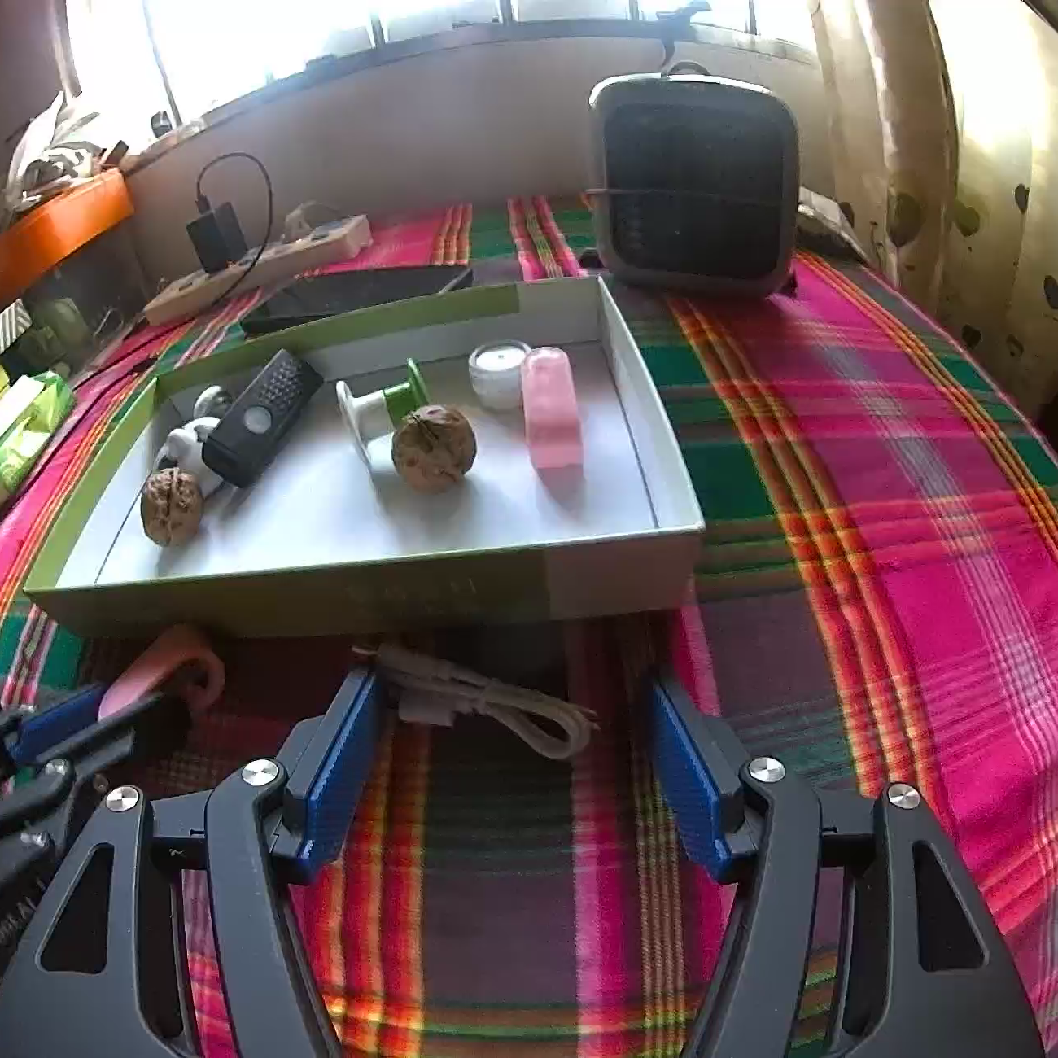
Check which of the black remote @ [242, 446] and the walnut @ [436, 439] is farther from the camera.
black remote
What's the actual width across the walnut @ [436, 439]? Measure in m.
0.027
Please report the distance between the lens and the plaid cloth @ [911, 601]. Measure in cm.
12.3
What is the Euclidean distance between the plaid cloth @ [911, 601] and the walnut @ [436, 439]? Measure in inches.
6.4
